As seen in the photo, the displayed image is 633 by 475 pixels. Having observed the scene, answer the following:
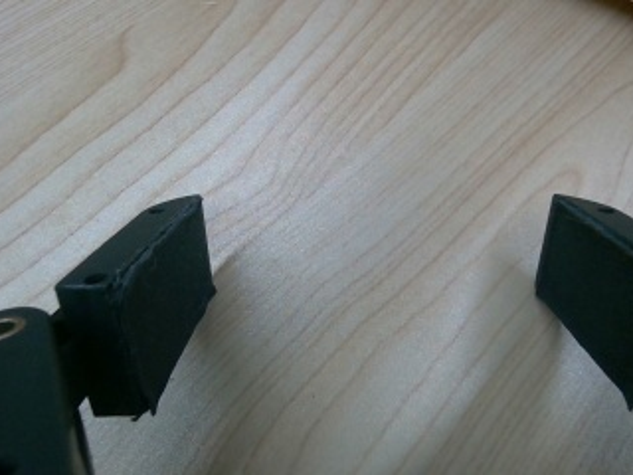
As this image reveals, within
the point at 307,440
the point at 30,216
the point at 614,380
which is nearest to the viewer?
the point at 614,380

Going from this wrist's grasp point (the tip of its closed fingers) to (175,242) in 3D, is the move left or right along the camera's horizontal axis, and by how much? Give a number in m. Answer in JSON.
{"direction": "left", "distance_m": 0.041}

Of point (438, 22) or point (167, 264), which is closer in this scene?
point (167, 264)

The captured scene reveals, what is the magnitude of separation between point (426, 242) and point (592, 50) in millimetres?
102

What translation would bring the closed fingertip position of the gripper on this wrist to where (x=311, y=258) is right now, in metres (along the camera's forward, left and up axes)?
(0.019, 0.014, -0.011)

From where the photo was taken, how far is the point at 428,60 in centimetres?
15.1

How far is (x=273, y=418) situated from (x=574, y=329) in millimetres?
75

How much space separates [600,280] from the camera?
3.26 inches

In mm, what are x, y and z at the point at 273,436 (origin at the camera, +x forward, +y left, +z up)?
(109, 11, -50)

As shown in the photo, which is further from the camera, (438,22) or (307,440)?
(438,22)

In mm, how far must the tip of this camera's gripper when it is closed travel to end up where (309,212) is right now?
29

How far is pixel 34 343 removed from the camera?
0.215 feet

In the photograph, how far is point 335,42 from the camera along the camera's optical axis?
155 millimetres

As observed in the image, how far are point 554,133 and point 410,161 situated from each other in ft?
0.168

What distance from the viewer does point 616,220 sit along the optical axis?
8.5cm

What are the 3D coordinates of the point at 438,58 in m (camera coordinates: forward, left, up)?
(0.151, -0.044, 0.065)

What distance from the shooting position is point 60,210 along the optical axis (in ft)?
0.442

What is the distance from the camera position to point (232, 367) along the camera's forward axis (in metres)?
0.115

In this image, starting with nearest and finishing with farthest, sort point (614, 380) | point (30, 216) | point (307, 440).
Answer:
1. point (614, 380)
2. point (307, 440)
3. point (30, 216)

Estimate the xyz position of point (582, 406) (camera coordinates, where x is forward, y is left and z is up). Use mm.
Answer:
(107, -70, -45)

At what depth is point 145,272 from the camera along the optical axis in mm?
78

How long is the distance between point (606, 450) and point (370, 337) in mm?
66

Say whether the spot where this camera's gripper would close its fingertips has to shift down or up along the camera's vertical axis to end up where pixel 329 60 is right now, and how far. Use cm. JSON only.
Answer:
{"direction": "up", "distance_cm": 5.8}

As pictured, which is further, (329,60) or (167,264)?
(329,60)

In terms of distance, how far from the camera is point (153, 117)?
14.6cm

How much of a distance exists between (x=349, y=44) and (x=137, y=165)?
0.276 ft

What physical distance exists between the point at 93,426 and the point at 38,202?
6.9 centimetres
